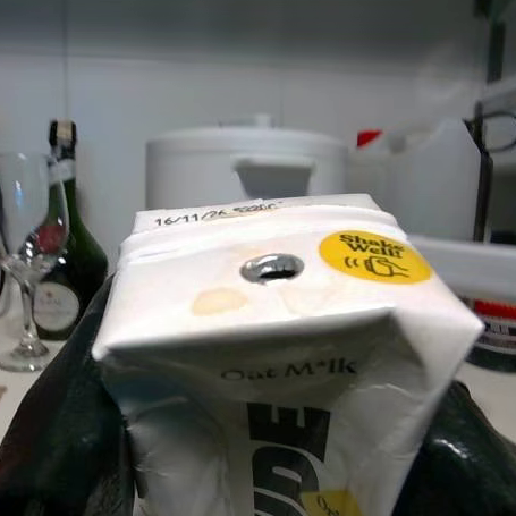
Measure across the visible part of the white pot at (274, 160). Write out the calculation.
Real size ≈ 17.4 cm
Edges: (147, 172), (344, 154)
Size in pixels = √((344 - 147)² + (172 - 154)²) = 198 px
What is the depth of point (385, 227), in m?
0.070
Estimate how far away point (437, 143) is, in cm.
45.0
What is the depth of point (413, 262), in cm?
6.2
